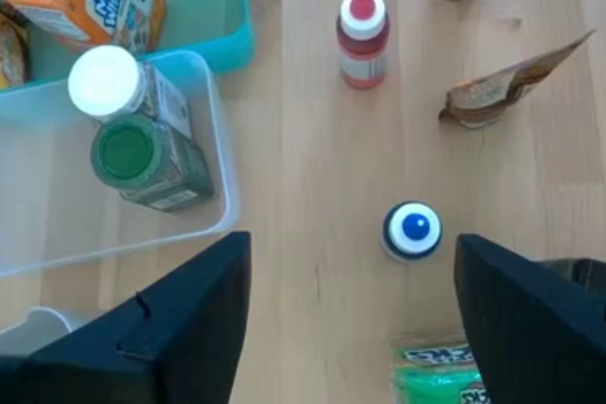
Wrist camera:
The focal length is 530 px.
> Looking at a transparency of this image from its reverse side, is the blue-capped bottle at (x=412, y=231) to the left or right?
Left
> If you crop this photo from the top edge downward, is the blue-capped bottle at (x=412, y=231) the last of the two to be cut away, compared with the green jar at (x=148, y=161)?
Yes
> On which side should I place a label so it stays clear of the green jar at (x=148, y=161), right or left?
Right
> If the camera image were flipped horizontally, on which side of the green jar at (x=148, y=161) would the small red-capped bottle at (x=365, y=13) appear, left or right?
Left
